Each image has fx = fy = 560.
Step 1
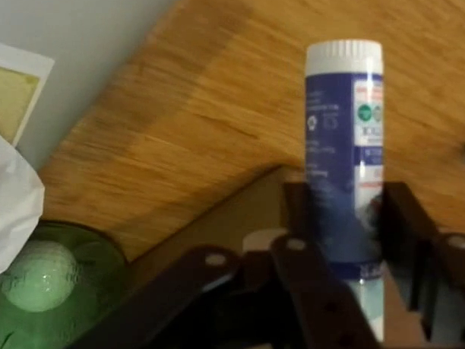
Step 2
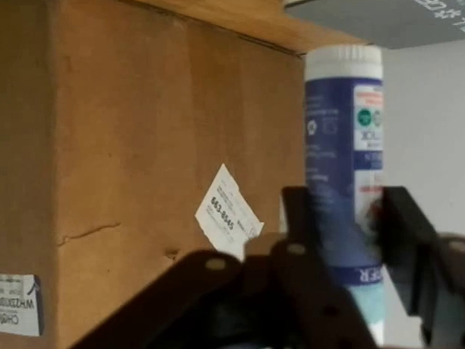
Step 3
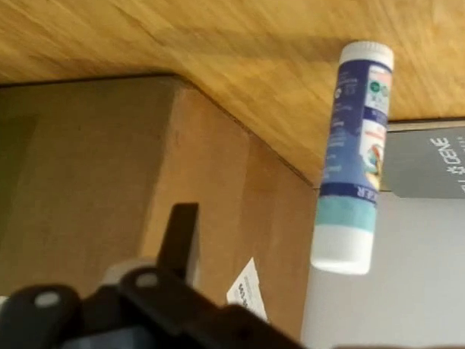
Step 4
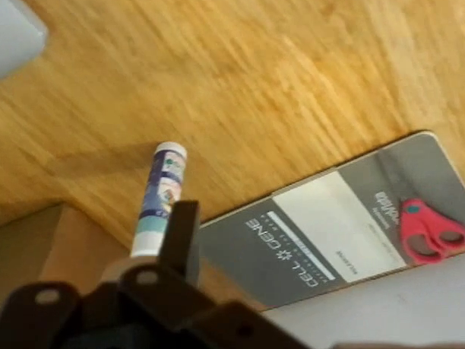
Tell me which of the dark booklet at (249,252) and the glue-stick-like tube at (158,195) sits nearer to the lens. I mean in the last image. The glue-stick-like tube
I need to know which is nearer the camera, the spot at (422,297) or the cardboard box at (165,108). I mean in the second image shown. The spot at (422,297)
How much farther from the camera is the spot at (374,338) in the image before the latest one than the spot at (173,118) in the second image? 138 mm
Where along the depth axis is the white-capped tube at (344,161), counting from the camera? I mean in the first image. 165 mm
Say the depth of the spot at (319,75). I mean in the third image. 260 mm
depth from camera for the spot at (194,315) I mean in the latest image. 100 mm
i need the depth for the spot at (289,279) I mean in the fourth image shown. 490 mm
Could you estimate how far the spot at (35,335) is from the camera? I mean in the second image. 220 mm
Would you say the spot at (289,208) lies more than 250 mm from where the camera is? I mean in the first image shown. Nope
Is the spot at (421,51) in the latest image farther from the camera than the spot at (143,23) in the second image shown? Yep
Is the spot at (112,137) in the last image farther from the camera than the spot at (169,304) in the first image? Yep
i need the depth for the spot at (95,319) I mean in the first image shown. 330 mm
